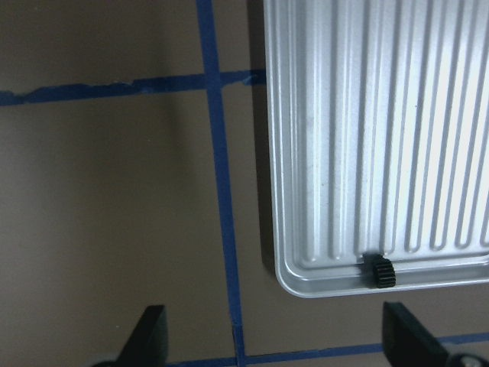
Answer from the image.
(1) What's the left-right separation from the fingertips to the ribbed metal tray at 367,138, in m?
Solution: right: 0.070 meters
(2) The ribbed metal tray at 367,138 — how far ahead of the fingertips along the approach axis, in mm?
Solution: around 91 millimeters
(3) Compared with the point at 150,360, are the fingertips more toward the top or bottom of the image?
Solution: top
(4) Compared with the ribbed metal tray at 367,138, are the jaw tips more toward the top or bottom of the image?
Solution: bottom
